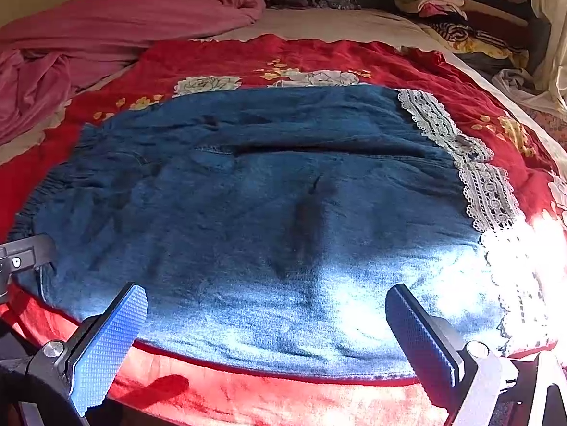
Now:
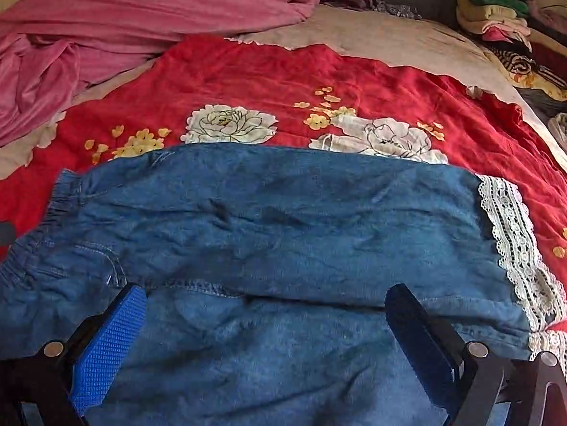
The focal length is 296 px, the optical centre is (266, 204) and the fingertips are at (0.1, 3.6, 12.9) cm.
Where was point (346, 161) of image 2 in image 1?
[293, 89]
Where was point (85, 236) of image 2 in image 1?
[114, 147]
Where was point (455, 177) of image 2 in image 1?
[376, 91]
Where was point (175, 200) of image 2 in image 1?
[178, 120]
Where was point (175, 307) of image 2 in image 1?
[189, 158]
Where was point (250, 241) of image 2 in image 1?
[234, 129]
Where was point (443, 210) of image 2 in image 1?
[369, 107]
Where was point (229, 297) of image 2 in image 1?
[224, 152]
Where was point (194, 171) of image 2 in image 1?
[188, 105]
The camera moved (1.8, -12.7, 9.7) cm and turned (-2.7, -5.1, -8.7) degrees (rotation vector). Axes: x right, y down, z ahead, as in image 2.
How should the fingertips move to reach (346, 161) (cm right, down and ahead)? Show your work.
Same point in image 1: (293, 89)
Lens distortion: too large to triangulate
Depth ≈ 28.4 cm
Right of the camera ≈ 8.0 cm
Down from the camera ≈ -4.2 cm
Offset = (right, down, depth) − fingertips = (8.0, -4.2, 28.4) − (0.1, 3.6, 12.9) = (7.9, -7.8, 15.5) cm
Between the fingers? no
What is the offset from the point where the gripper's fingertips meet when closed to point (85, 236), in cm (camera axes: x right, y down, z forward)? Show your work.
Same point in image 1: (114, 147)
Lens distortion: too large to triangulate
Depth ≈ 21.0 cm
Right of the camera ≈ -14.9 cm
Down from the camera ≈ 2.7 cm
Offset = (right, down, depth) − fingertips = (-14.9, 2.7, 21.0) − (0.1, 3.6, 12.9) = (-15.0, -0.9, 8.1) cm
Between the fingers? no
